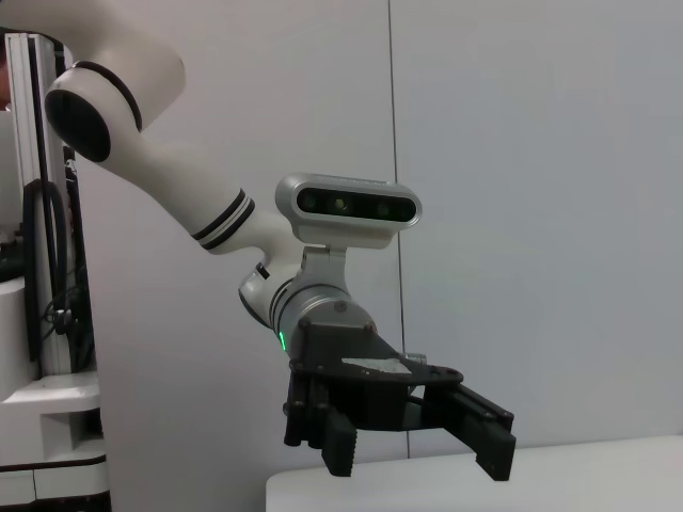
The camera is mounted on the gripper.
Quick one: depth of point x=657, y=114? Measure in millimetres. No need to be exact. 778 millimetres
Camera distance of point x=608, y=132? Measure in millimetres. No need to be exact. 775 millimetres
Can you tell if point x=200, y=312 is more than 1800 millimetres away from the camera? Reply YES or NO. NO
What is the distance between the camera and point x=571, y=463? Measure in millimetres. No need to be exact. 780 millimetres
